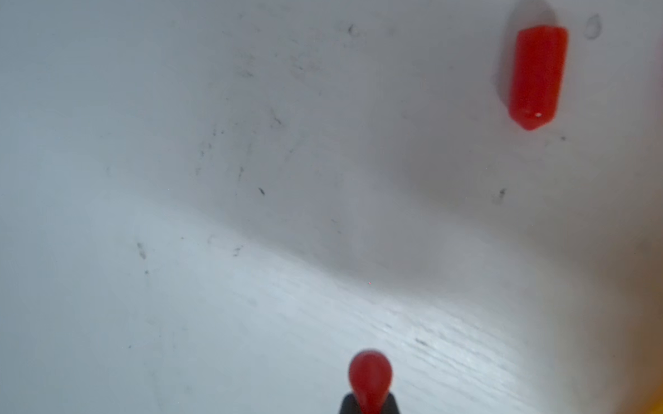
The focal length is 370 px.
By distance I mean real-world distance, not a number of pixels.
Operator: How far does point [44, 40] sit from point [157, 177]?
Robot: 5.2 cm
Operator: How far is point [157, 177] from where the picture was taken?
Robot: 12.8 cm
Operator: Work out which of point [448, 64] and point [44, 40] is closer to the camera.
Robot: Point [448, 64]
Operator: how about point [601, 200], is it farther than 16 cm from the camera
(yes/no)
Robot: No
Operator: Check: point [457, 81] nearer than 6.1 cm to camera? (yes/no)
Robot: No
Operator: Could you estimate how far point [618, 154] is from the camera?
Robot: 9.4 cm
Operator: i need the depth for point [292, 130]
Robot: 11.4 cm
